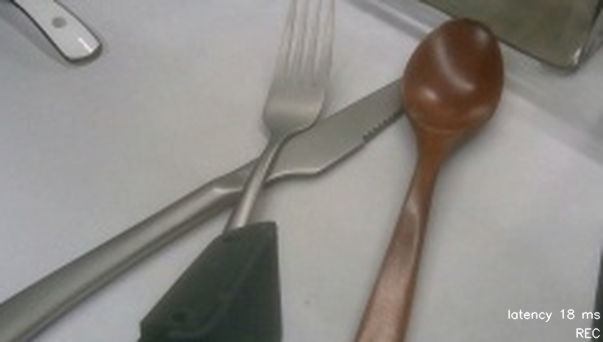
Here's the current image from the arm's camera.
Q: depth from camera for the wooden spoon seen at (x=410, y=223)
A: about 18.5 centimeters
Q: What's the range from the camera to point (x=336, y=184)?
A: about 21.1 centimeters
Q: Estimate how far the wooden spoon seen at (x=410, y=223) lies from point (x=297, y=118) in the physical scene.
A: about 7.0 centimeters
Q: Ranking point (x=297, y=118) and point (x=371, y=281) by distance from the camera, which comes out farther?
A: point (x=297, y=118)
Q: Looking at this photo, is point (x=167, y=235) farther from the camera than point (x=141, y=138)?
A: no
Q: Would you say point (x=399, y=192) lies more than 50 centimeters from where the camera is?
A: no
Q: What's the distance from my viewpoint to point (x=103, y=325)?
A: about 18.2 centimeters
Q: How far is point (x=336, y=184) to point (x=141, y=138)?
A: about 8.2 centimeters
